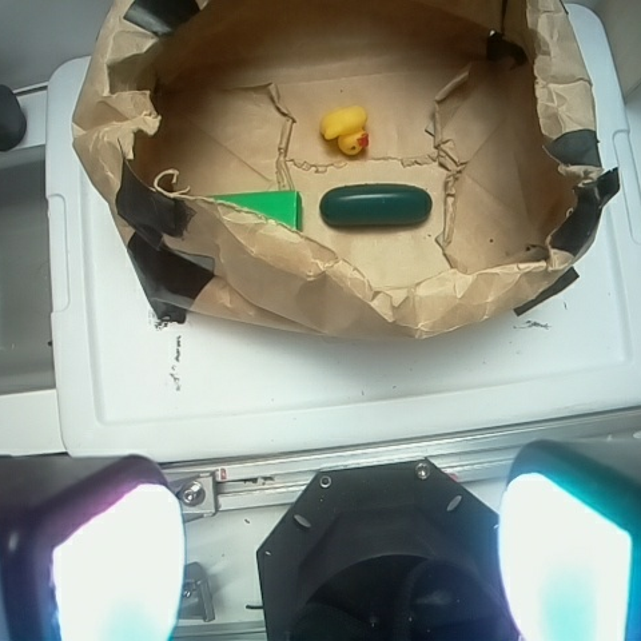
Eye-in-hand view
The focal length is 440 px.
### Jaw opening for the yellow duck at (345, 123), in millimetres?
29 millimetres

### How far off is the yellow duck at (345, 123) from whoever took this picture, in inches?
11.3 inches

